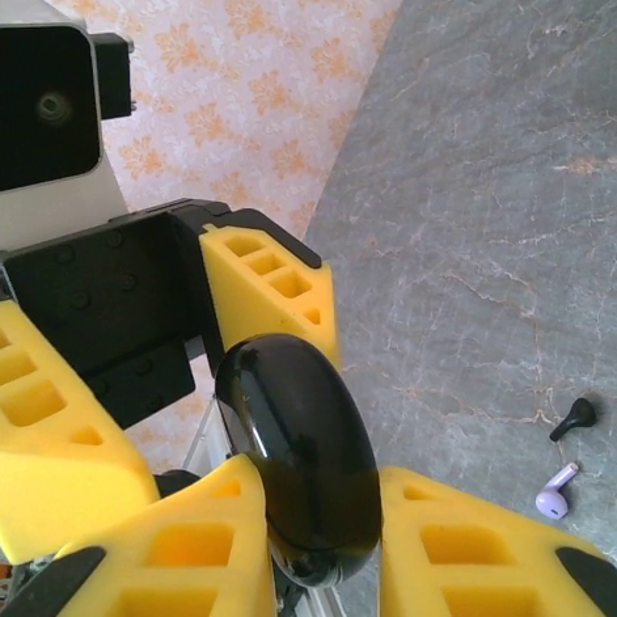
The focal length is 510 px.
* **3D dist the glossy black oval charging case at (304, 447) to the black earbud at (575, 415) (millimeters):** 248
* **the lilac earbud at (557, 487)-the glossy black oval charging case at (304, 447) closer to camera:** glossy black oval charging case
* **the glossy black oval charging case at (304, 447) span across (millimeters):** 19
